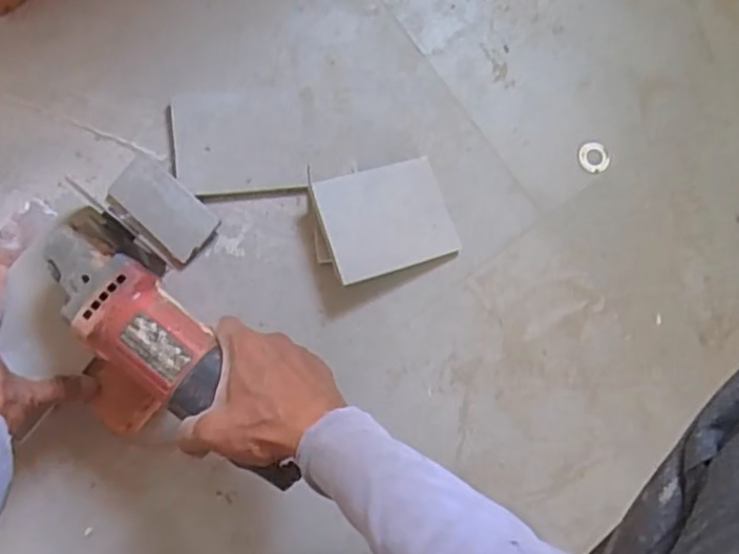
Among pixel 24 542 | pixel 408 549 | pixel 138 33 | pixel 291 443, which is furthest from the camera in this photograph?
pixel 138 33

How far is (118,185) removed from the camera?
1.865 ft

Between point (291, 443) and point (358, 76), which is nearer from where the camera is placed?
point (291, 443)

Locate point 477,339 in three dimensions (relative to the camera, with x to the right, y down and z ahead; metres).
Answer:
(0.099, 0.058, 0.597)

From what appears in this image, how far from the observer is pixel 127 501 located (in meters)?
0.550

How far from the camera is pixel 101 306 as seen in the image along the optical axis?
1.442 ft

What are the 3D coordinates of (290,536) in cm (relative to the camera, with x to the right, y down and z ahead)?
(-6.9, 22.5, 56.0)

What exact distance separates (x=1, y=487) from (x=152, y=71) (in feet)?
1.211

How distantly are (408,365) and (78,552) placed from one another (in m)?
0.320

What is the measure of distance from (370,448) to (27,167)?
0.413 m

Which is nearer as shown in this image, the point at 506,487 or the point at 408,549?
the point at 408,549

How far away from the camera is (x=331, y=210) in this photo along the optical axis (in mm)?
561

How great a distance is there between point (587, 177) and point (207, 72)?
0.369 meters

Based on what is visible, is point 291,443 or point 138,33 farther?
point 138,33

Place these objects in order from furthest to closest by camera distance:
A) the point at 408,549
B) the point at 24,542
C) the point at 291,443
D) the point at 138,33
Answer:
the point at 138,33 > the point at 24,542 > the point at 291,443 > the point at 408,549

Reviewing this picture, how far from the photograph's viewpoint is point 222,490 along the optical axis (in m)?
0.558

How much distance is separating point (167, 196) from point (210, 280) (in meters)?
0.082

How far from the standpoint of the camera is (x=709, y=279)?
0.616m

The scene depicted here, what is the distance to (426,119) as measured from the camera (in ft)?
2.009

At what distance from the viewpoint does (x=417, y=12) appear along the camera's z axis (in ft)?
2.043

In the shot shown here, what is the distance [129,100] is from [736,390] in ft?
1.731

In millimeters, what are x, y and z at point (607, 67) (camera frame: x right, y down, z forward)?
(234, -206, 637)

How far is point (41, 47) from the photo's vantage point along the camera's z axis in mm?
585
